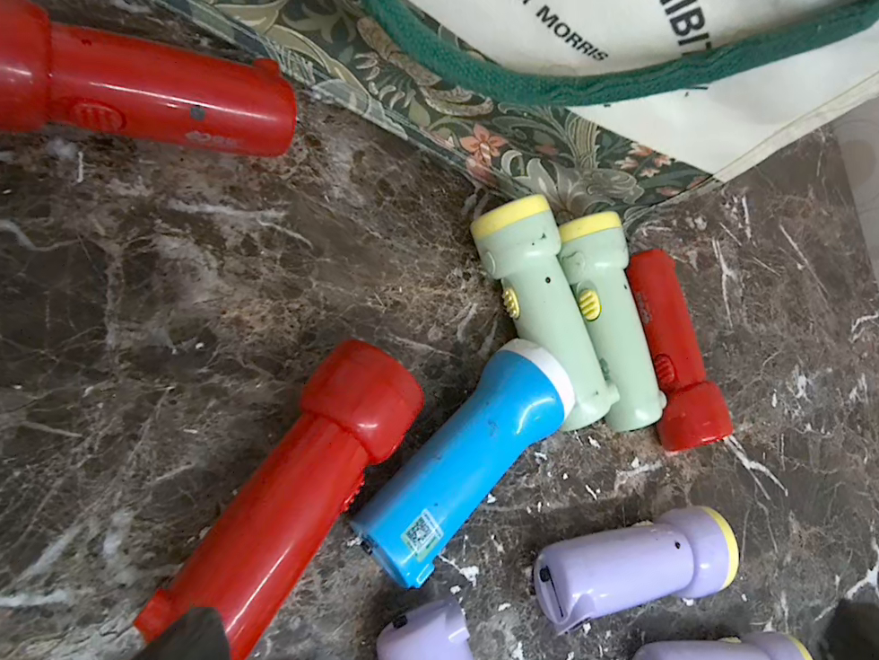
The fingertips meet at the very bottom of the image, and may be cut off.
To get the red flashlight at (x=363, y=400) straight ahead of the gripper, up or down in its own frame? For pointing at the red flashlight at (x=363, y=400), the required vertical shift in the end effector's frame is down.
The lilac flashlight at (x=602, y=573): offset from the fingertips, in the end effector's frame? You'd move 3.8 centimeters right, 16.1 centimeters down and 14.7 centimeters forward.
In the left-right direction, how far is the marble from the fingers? 18.4 centimeters left, approximately.
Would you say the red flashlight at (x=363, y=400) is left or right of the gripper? Confirmed: left.
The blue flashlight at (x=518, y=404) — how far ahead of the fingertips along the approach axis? 17.3 centimeters in the pointing direction.
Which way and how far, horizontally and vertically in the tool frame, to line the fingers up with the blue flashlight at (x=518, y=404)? To line the gripper up with the blue flashlight at (x=518, y=404) in its own frame, it should move 0.3 centimeters left and 8.4 centimeters down.
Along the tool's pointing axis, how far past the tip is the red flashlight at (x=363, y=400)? It's 13.6 centimeters.
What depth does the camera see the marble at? About 21.3 centimeters from the camera.
